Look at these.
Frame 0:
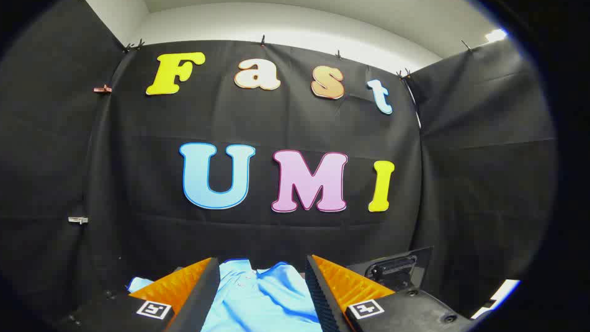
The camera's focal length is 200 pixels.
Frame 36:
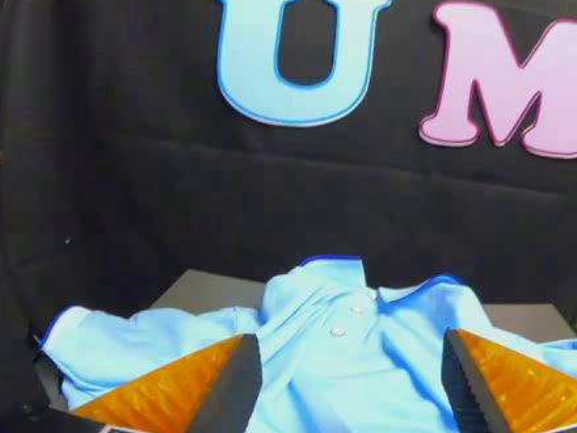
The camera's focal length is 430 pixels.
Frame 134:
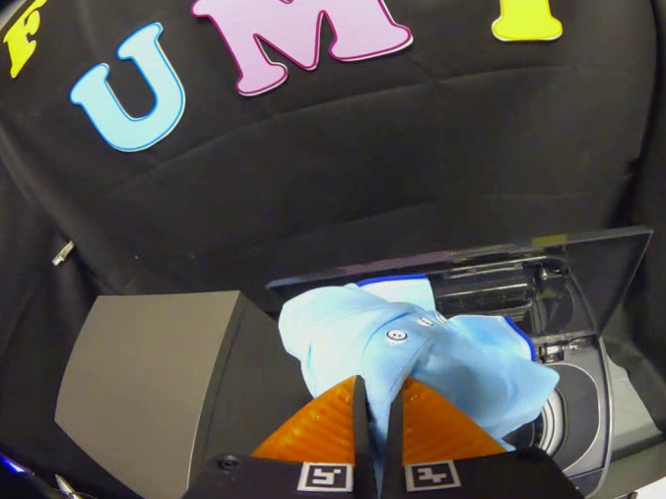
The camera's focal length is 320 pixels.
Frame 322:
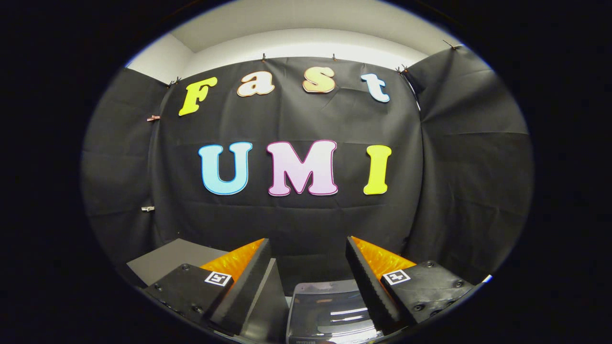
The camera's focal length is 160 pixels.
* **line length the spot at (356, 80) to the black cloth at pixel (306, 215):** 40.1 inches
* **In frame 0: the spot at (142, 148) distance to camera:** 29.5 inches
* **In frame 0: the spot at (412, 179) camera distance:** 44.9 inches
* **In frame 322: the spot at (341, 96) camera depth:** 31.7 inches
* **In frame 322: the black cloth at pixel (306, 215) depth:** 32.2 inches
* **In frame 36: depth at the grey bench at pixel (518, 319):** 14.2 inches
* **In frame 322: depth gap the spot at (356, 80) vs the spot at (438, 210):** 4.3 inches
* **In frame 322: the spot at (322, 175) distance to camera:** 32.1 inches
